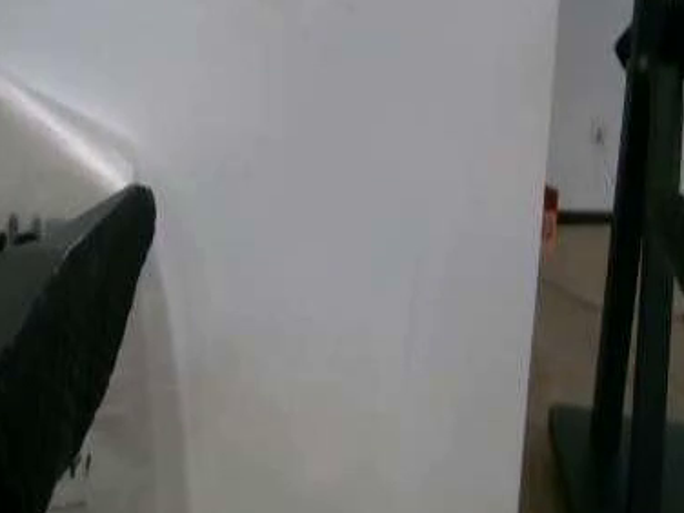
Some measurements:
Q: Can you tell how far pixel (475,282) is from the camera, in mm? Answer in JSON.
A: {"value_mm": 532}
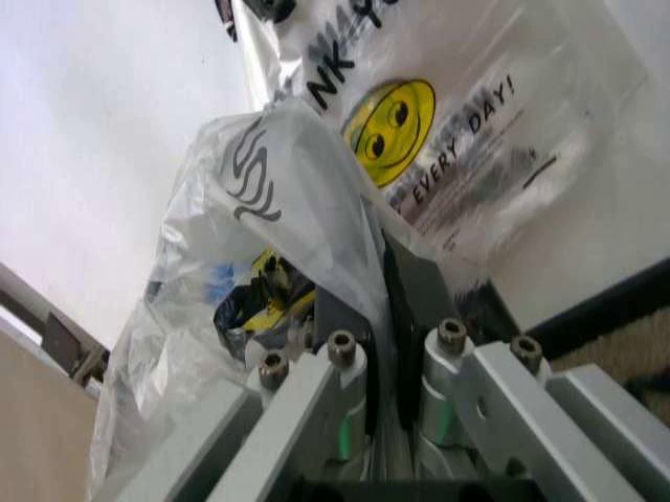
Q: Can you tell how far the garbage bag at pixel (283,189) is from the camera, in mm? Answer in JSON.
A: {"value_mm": 131}
